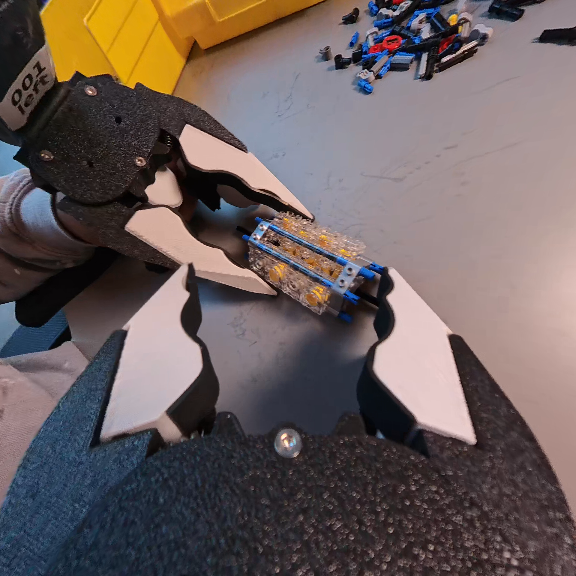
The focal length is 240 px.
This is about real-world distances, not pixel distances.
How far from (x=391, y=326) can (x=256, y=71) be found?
1.106ft

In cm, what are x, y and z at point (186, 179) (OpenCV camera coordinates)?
(-7.8, -8.3, 18.5)

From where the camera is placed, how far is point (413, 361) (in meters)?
0.075

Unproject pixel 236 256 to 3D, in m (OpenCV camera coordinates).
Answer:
(-0.044, -0.027, 0.207)

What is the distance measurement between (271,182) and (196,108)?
0.064m

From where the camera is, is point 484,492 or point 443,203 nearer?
point 484,492

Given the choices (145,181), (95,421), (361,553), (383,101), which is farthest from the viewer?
(383,101)

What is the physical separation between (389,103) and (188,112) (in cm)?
15.5

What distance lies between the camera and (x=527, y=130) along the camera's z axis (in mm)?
149

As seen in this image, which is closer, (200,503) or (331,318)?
(200,503)

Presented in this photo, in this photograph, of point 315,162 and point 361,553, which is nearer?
point 361,553

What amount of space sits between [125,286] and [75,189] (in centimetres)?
13.9

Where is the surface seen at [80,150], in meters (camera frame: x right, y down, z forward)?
(-0.114, -0.075, 0.133)

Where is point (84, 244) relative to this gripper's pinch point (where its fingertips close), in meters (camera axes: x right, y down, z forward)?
(-0.172, -0.022, 0.051)

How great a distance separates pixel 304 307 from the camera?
169 millimetres

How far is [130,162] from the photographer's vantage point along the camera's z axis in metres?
0.139

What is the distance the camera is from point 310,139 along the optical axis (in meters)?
0.216

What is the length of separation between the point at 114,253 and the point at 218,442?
11.51 inches

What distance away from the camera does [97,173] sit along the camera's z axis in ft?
0.442

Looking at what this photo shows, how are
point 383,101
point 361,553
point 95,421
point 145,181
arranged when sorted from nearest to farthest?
point 361,553
point 95,421
point 145,181
point 383,101

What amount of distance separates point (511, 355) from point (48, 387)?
32.4cm

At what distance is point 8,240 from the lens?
8.06 inches

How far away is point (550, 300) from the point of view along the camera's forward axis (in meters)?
0.120

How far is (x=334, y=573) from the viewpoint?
37 millimetres

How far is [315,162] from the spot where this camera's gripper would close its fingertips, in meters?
0.110

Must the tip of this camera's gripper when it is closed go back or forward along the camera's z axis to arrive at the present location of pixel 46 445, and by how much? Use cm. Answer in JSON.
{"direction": "back", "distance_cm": 9.8}

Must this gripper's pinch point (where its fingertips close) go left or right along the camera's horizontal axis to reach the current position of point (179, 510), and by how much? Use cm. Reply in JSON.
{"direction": "left", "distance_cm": 1.9}
